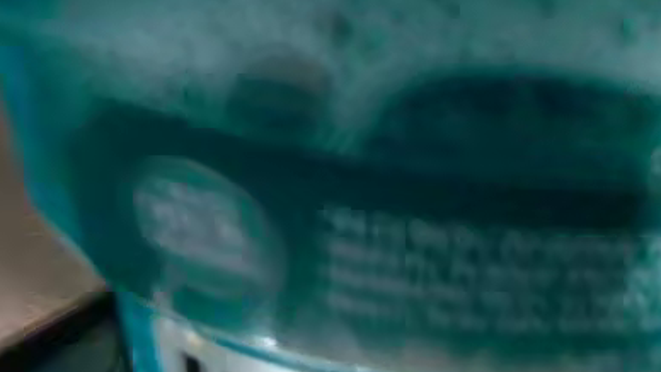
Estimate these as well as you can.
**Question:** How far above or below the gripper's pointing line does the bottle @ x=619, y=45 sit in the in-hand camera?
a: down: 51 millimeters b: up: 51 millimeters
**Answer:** b

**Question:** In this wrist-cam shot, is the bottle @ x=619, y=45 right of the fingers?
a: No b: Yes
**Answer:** b

